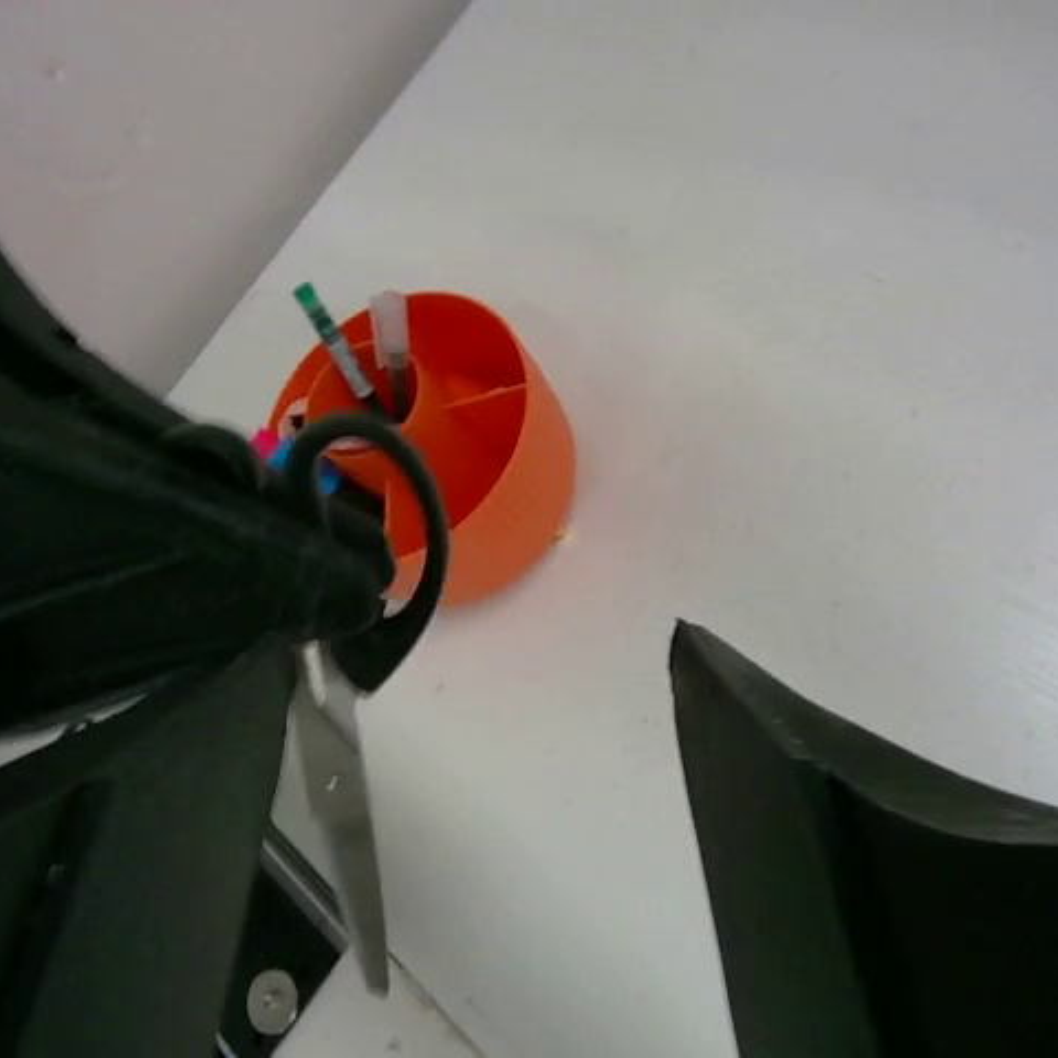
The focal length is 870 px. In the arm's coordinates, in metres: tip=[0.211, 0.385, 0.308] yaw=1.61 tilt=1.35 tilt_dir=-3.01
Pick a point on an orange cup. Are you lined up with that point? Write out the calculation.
Orange cup: at (486, 419)
Where the gripper would land, going straight down: (752, 835)
Error right in the image: about -0.085 m
Error up in the image: about 0.181 m
Image right, in the arm's axes = (cos(yaw), sin(yaw)) = (cos(1.61), sin(1.61)) = (-0.039, 0.999)
Image up, in the arm's axes = (-sin(yaw), cos(yaw)) = (-0.999, -0.039)
Move = error right * image right + error up * image up = -0.085 * (-0.039, 0.999) + 0.181 * (-0.999, -0.039) = (-0.178, -0.092) m
Goal = tip + move = (0.211, 0.385) + (-0.178, -0.092) = (0.033, 0.293) m
Distance to move = sqrt((-0.178)^2 + (-0.092)^2) = 0.200 m
Lined up (within 0.02 m)? 0.200 >= 0.02, so no
